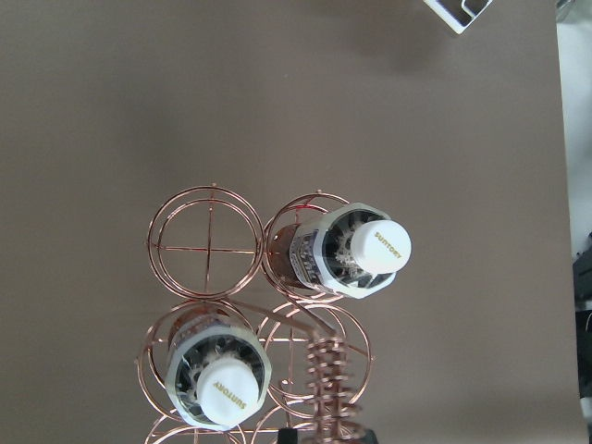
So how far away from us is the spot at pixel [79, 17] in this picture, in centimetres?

53.2 cm

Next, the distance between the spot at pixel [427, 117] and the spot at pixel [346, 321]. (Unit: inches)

11.6 in

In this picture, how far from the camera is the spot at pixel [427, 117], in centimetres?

58.4 cm

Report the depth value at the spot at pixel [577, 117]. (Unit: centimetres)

73.4 cm

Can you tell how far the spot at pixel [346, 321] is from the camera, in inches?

20.9 in

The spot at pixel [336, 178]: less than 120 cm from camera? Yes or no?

Yes

